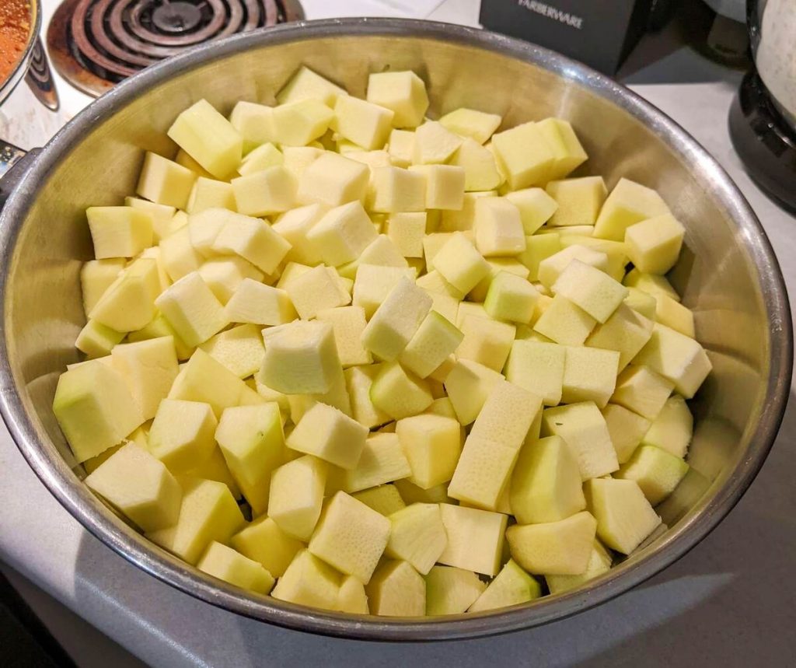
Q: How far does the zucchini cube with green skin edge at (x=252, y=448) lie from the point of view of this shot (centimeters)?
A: The zucchini cube with green skin edge at (x=252, y=448) sits about 39.8 cm away.
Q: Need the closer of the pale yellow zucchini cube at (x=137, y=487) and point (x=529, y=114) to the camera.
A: the pale yellow zucchini cube at (x=137, y=487)
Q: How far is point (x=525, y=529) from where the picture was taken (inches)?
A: About 16.0 in from the camera.
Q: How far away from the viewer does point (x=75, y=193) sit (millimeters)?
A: Roughly 452 mm.
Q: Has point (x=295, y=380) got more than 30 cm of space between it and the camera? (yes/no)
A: Yes.
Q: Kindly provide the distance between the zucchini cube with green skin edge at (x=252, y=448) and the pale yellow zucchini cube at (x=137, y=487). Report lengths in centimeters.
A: It comes to 4.2 cm.
